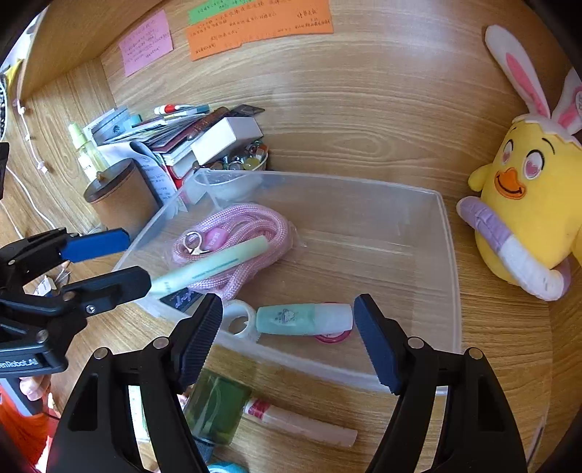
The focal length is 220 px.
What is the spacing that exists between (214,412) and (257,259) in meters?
0.131

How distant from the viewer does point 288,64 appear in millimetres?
213

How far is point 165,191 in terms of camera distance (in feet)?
0.989

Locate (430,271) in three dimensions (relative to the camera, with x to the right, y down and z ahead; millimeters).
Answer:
(142, 30, 188)

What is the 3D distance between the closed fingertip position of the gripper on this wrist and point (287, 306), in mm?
37

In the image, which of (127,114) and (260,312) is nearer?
(260,312)

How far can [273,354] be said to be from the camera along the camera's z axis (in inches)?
3.98

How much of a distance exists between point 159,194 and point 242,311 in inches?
9.86

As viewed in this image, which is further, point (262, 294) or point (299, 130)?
point (299, 130)

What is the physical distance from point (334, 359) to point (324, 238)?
12.9 cm

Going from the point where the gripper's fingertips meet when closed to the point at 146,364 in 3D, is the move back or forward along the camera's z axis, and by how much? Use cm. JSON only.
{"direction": "back", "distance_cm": 7.2}

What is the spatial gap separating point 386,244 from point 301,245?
0.304ft

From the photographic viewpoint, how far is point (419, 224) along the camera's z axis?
191 mm

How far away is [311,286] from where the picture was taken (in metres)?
0.207

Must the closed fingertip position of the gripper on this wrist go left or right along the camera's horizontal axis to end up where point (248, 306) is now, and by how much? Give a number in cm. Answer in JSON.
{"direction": "left", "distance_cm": 3.1}

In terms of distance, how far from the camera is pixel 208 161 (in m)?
0.274

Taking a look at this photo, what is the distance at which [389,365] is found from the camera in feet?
0.218

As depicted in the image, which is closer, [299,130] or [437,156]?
[437,156]

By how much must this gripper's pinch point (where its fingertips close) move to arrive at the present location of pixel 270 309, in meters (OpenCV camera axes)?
(-0.013, 0.015, 0.035)

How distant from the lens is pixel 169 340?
0.239 feet

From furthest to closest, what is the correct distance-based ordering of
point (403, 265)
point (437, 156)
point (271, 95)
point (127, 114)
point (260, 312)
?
1. point (127, 114)
2. point (271, 95)
3. point (437, 156)
4. point (403, 265)
5. point (260, 312)

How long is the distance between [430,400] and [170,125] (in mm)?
322

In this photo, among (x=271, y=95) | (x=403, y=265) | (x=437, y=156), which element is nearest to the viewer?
(x=403, y=265)

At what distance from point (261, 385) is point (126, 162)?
0.309 metres

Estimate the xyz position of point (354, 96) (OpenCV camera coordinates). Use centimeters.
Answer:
(8.0, -17.3, 21.9)

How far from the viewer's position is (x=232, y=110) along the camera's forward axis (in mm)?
239

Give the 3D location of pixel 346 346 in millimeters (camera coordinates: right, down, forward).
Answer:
(48, 85, 163)
